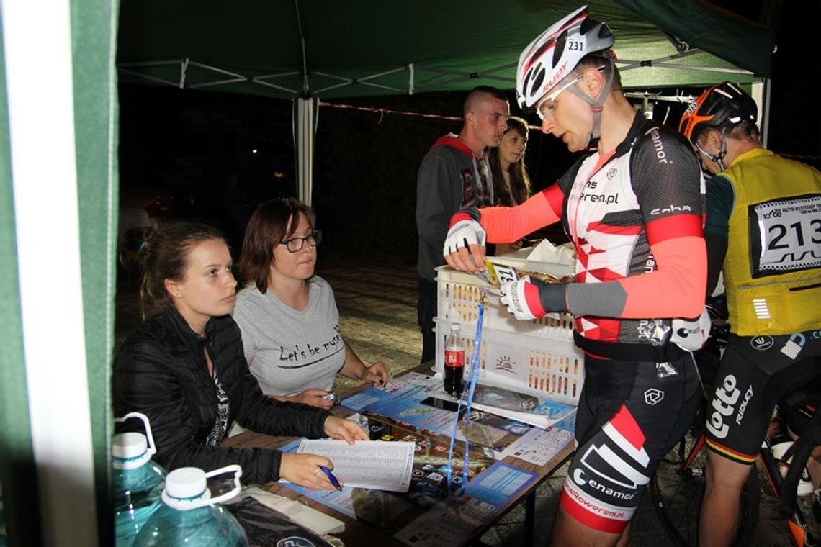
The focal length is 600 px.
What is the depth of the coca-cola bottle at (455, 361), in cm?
262.3
